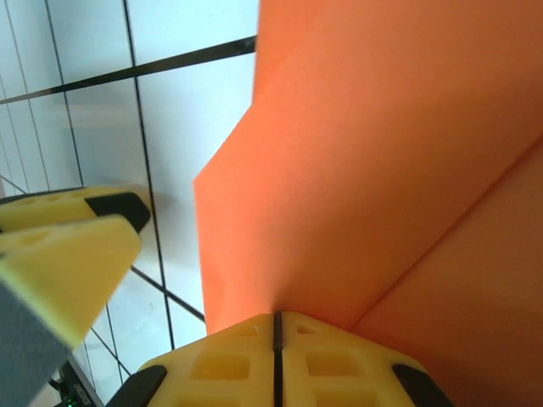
camera to the orange paper at x=365, y=161 distance pls
(Unit: cm) Answer: 7 cm
Does the end effector need a leftward or rightward shift to align with the orange paper at x=365, y=161? Answer: right
